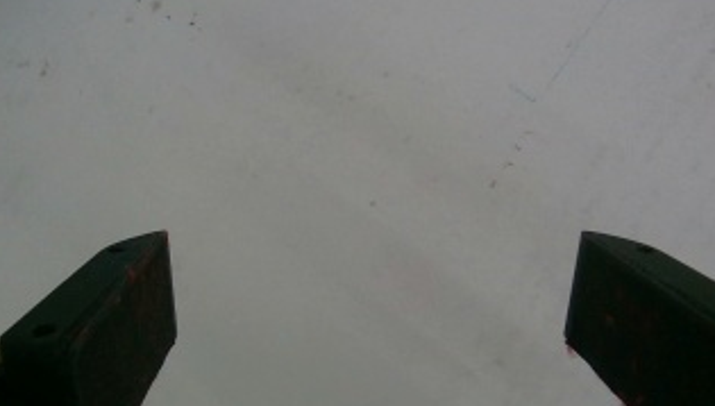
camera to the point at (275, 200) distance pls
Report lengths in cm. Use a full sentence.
Relative to the camera, the point at (275, 200) sits at a depth of 23.0 centimeters.
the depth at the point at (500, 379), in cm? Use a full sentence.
From the viewpoint of this photo, the point at (500, 379) is 21.5 centimeters away.
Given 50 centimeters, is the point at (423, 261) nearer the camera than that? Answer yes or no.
Yes
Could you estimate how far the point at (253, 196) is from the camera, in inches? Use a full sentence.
The depth of the point at (253, 196) is 9.1 inches.
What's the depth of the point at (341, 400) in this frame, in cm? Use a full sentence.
In this image, the depth of the point at (341, 400) is roughly 21.4 centimeters.
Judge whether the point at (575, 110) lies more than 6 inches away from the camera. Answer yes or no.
Yes
